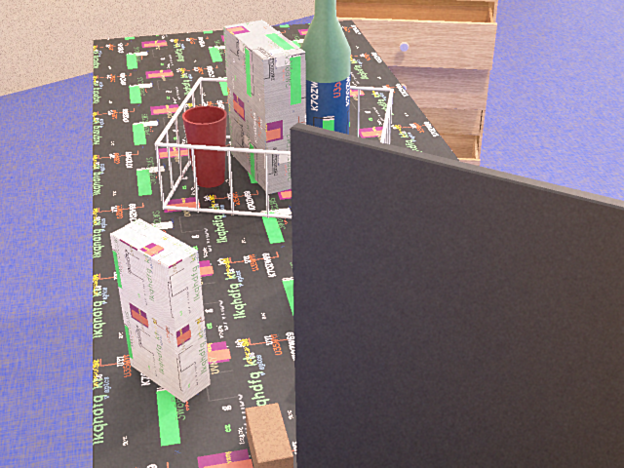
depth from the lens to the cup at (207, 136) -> The estimated depth of the cup at (207, 136) from the camera is 124 centimetres.
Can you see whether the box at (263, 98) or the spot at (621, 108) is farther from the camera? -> Out of the box at (263, 98) and the spot at (621, 108), the one further from the camera is the spot at (621, 108).
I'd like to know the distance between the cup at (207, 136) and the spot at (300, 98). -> Between the cup at (207, 136) and the spot at (300, 98), the distance is 15 centimetres.
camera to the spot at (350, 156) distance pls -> Looking through the camera, the spot at (350, 156) is about 46 centimetres away.
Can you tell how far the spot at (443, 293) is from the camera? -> From where the picture was taken, the spot at (443, 293) is about 47 centimetres away.
